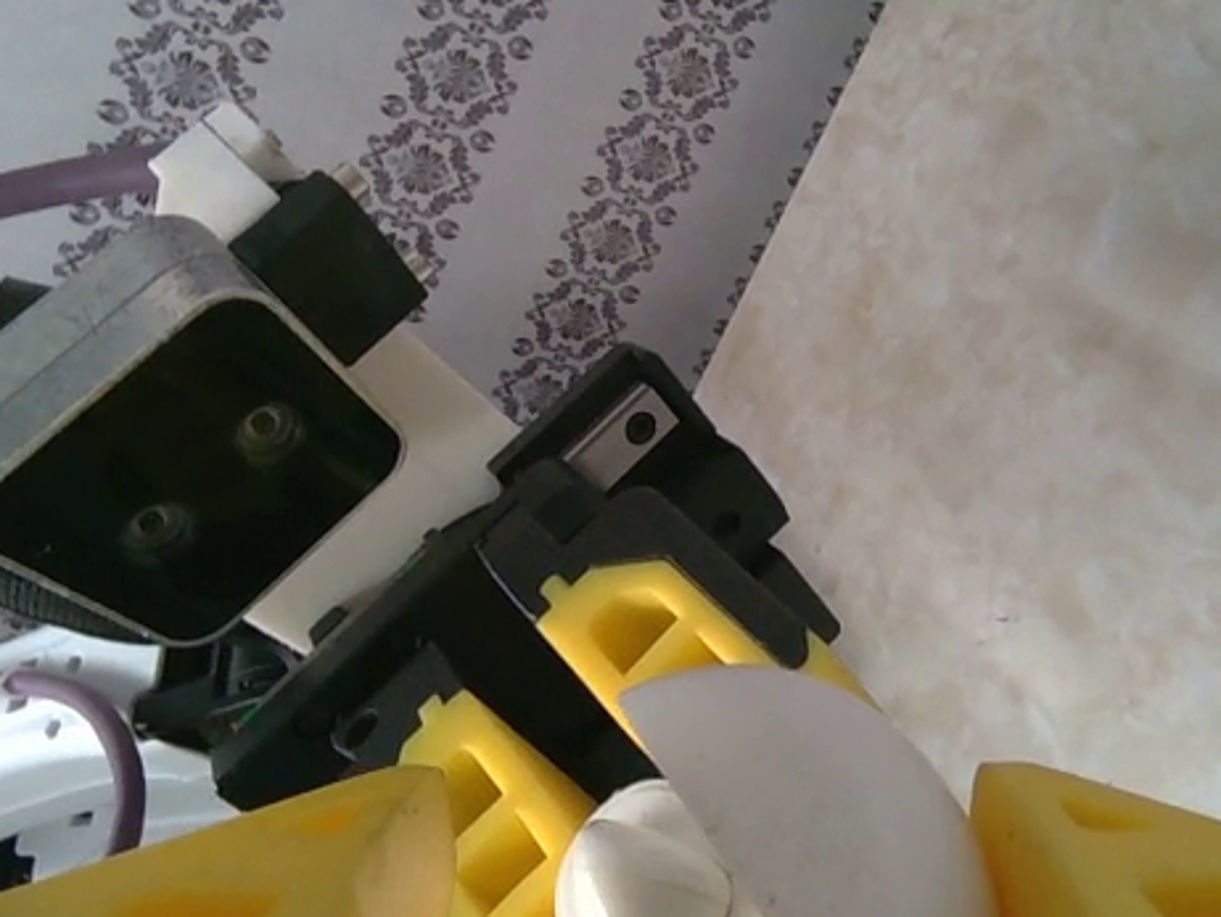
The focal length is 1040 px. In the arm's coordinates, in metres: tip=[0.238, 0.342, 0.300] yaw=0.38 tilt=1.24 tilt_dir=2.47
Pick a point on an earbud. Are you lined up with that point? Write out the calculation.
Earbud: pixel (664, 902)
Going straight down, the gripper lands at: (737, 818)
Offset right in the picture ≈ -0.007 m
Offset up in the picture ≈ -0.007 m
Picture right, in the arm's axes = (cos(yaw), sin(yaw)) = (cos(0.38), sin(0.38)) = (0.929, 0.371)
Picture up, in the arm's axes = (-sin(yaw), cos(yaw)) = (-0.371, 0.929)
Move = offset right × picture right + offset up × picture up = -0.007 × (0.929, 0.371) + (-0.007) × (-0.371, 0.929) = (-0.004, -0.009) m
New position = tip + move = (0.238, 0.342) + (-0.004, -0.009) = (0.234, 0.333) m
Distance to move = √((-0.004)² + (-0.009)²) = 0.010 m
Lined up (within 0.02 m)? 0.010 < 0.02, so yes
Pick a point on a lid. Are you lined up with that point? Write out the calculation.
Lid: pixel (836, 823)
Going straight down, the gripper lands at: (737, 818)
Offset right in the picture ≈ 0.015 m
Offset up in the picture ≈ -0.003 m
Picture right, in the arm's axes = (cos(yaw), sin(yaw)) = (cos(0.38), sin(0.38)) = (0.929, 0.371)
Picture up, in the arm's axes = (-sin(yaw), cos(yaw)) = (-0.371, 0.929)
Move = offset right × picture right + offset up × picture up = 0.015 × (0.929, 0.371) + (-0.003) × (-0.371, 0.929) = (0.015, 0.003) m
New position = tip + move = (0.238, 0.342) + (0.015, 0.003) = (0.253, 0.345) m
Distance to move = √(0.015² + 0.003²) = 0.015 m
Lined up (within 0.02 m)? 0.015 < 0.02, so yes
